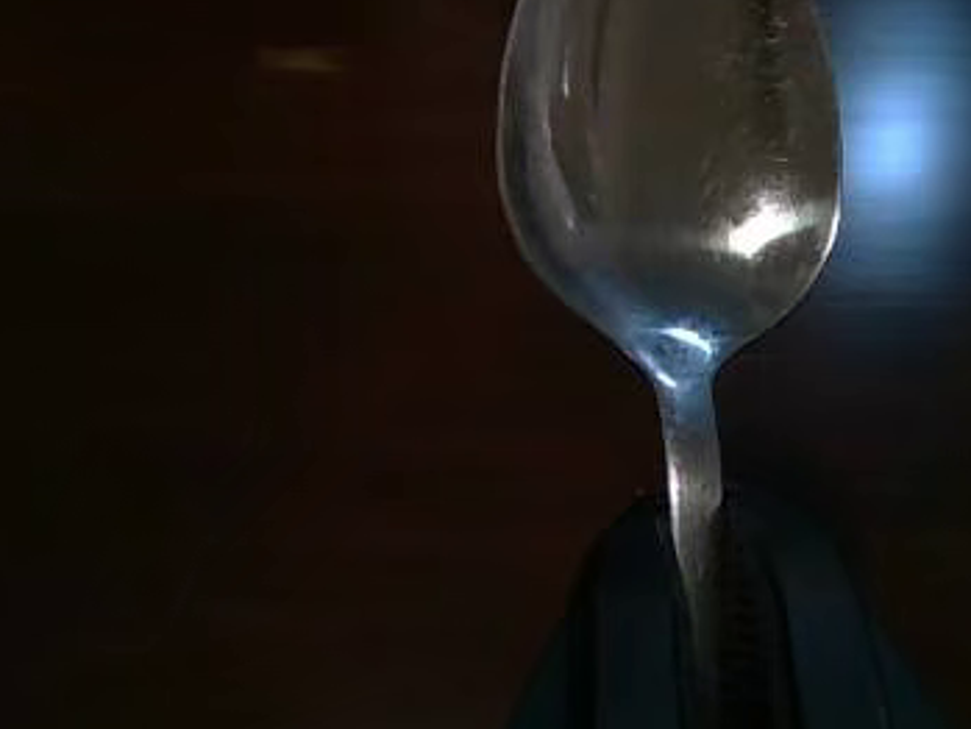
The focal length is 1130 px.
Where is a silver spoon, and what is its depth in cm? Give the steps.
Pixel: (669, 104)
Edge pixels: (530, 262), (824, 262)
Apparent span = 824 - 530 = 294 px
Real span ~ 3.2 cm
Depth = focal length * real span / apparent span = 1130 * 3.2 / 294 = 12.3 cm
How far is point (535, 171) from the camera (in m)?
0.119
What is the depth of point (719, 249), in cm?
11.9
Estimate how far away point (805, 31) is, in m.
0.124
